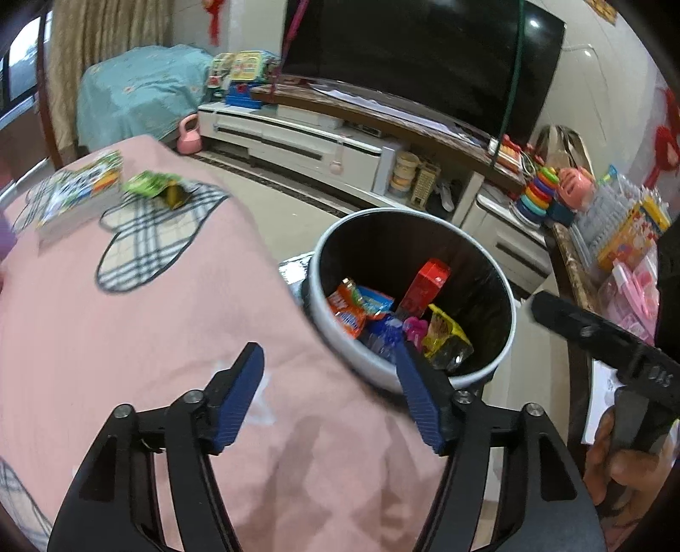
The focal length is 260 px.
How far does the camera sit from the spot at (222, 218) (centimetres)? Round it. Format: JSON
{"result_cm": 27}
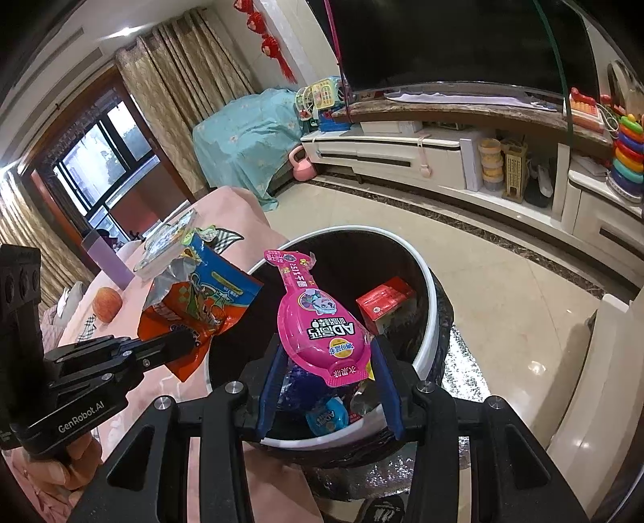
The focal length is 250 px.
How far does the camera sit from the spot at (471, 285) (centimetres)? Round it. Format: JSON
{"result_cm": 69}
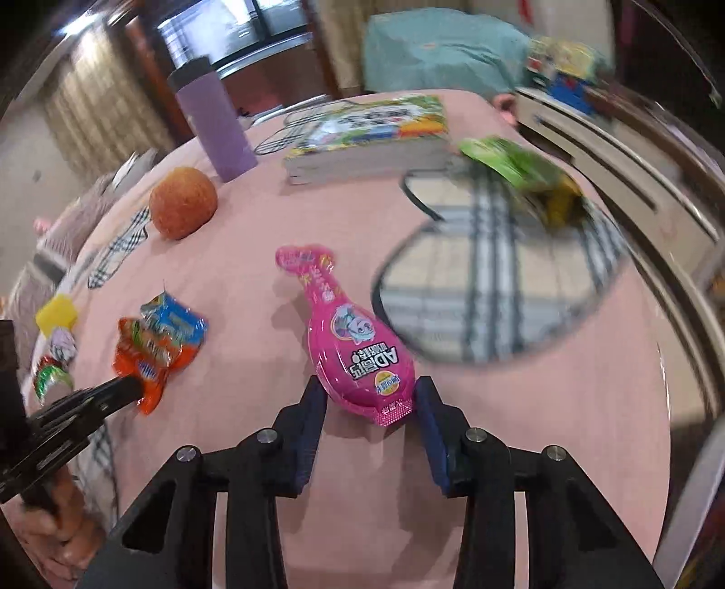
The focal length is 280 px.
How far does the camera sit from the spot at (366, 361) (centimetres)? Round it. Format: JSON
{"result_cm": 11}
